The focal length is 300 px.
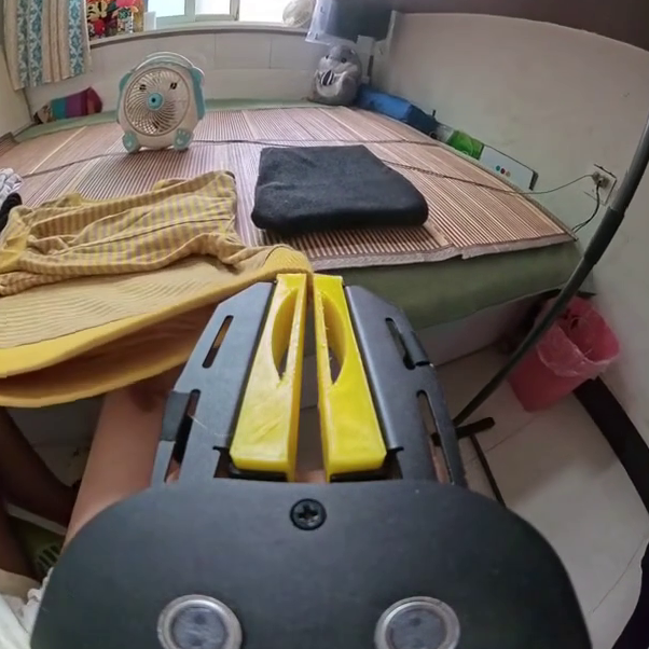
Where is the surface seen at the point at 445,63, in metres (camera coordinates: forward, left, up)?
(1.223, -0.713, 1.462)

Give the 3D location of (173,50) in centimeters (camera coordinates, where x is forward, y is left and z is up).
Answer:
(129.7, 101.8, 176.1)

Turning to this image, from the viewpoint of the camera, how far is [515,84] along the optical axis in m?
0.928

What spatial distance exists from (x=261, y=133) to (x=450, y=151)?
0.843m

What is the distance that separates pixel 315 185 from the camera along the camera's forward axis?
659 mm

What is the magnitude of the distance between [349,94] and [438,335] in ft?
5.641

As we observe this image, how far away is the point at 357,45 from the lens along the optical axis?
5.096 feet

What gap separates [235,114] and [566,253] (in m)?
1.674

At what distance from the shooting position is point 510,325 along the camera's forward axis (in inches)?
46.04

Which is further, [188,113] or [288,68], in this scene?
[288,68]

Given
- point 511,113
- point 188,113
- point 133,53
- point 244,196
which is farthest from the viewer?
point 133,53

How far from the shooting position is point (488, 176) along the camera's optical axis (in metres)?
0.973

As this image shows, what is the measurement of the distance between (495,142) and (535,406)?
122.0 centimetres

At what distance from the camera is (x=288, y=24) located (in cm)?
145.7

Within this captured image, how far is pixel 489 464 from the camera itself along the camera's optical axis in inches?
34.59

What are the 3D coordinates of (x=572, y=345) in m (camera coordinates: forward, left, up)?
(0.764, -0.778, -0.092)

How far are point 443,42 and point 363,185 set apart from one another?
1.482 meters

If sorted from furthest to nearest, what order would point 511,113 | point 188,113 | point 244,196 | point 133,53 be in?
1. point 133,53
2. point 511,113
3. point 188,113
4. point 244,196

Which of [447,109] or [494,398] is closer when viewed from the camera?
[494,398]

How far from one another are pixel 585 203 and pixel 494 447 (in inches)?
38.05

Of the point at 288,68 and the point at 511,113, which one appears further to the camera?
the point at 288,68

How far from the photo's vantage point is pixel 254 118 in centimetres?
129.6

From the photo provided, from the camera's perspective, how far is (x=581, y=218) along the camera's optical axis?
861 mm
